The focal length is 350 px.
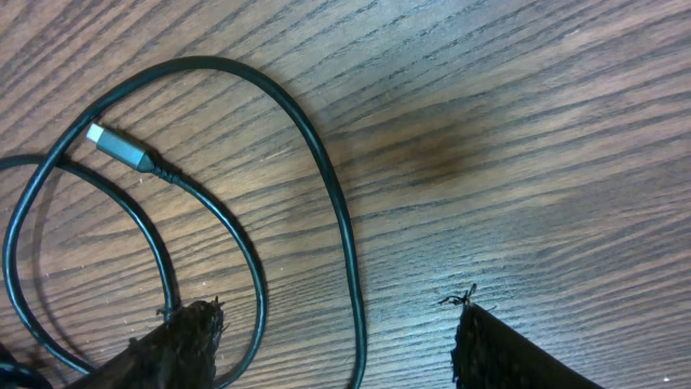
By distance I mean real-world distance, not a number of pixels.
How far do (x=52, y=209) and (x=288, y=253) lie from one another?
0.123 metres

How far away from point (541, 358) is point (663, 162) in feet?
0.342

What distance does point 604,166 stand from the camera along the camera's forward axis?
0.126 meters

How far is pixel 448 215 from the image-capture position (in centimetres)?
14.0

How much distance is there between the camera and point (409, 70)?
129 millimetres

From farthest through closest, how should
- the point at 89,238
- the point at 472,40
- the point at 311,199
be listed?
the point at 89,238, the point at 311,199, the point at 472,40

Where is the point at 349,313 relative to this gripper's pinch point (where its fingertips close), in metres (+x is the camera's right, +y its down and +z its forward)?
(0.003, 0.020, 0.063)

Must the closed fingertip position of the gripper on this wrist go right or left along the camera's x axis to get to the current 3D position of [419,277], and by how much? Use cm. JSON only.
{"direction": "right", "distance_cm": 3.3}

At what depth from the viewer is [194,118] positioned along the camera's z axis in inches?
5.84

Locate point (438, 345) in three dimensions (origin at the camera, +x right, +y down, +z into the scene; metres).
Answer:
(0.043, 0.067, 0.154)

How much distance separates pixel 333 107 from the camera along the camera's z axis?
137 millimetres

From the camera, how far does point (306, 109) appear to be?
0.139 m

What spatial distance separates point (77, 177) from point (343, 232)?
13.1cm

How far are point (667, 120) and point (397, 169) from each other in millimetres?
93

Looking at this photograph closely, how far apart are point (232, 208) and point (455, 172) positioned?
0.313ft

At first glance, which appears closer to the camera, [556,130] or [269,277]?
[556,130]

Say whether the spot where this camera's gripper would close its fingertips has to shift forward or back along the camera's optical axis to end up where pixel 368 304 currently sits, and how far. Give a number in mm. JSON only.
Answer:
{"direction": "forward", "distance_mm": 61}

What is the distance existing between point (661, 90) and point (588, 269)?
6.8 centimetres

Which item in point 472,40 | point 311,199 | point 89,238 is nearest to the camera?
point 472,40

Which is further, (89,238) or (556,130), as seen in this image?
(89,238)

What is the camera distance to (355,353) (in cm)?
16.3

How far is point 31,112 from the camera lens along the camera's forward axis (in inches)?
6.35

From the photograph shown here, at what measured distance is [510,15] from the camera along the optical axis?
0.120 m

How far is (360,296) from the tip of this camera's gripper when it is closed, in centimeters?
6.0

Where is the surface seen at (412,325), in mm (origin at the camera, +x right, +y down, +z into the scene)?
(31, 59, 154)

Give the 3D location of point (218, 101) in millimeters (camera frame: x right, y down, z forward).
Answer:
(-51, -38, 145)
